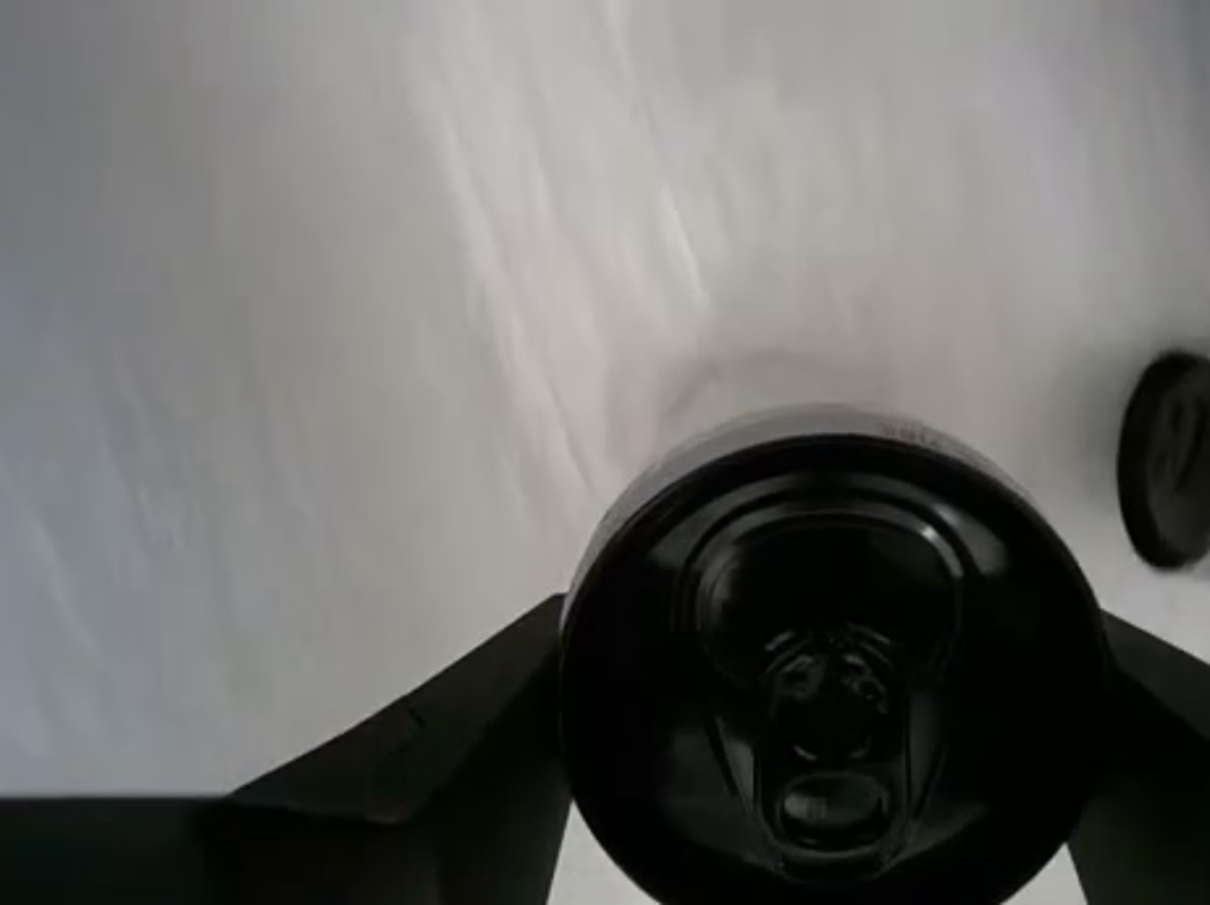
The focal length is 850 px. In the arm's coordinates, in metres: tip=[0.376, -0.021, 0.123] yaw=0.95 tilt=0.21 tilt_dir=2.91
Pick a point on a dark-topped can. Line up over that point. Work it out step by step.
Dark-topped can: pixel (828, 688)
Where the gripper would land: (786, 628)
Gap right in the image ≈ 0.004 m
Gap up in the image ≈ 0.003 m
Image right, in the arm's axes = (cos(yaw), sin(yaw)) = (cos(0.95), sin(0.95)) = (0.582, 0.813)
Image up, in the arm's axes = (-sin(yaw), cos(yaw)) = (-0.813, 0.582)
Move = gap right × image right + gap up × image up = 0.004 × (0.582, 0.813) + 0.003 × (-0.813, 0.582) = (0.000, 0.005) m
Target = tip + move = (0.376, -0.021) + (0.000, 0.005) = (0.376, -0.016) m
Length of the move = √(0.000² + 0.005²) = 0.005 m
Lined up already (within 0.02 m)? 0.005 < 0.02, so yes
